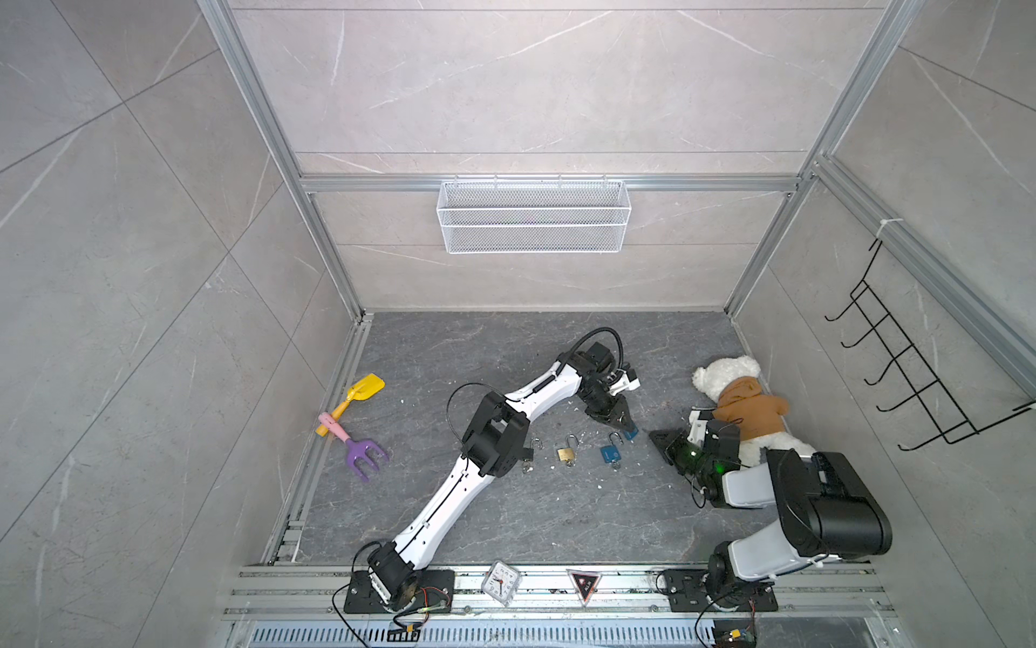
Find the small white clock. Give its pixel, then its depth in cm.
(500, 582), 74.5 cm
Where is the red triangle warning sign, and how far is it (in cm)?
(585, 584), 75.3 cm
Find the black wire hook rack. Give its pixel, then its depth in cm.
(954, 425), 59.2 cm
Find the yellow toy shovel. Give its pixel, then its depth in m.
(372, 385), 1.060 m
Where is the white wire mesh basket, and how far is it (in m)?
(467, 223), 0.955 m
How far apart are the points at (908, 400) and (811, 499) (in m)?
0.370
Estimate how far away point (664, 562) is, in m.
0.791
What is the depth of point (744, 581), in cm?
63.7
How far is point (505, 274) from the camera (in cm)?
116.1
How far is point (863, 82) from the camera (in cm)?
77.7
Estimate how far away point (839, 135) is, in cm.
84.8
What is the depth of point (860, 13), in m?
0.711
